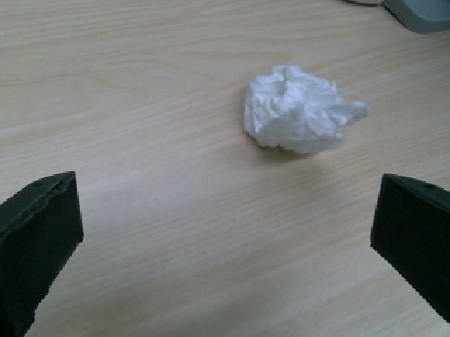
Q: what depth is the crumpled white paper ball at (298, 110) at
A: Roughly 5.4 in from the viewpoint.
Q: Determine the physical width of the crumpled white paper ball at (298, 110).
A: Something like 2.0 in.
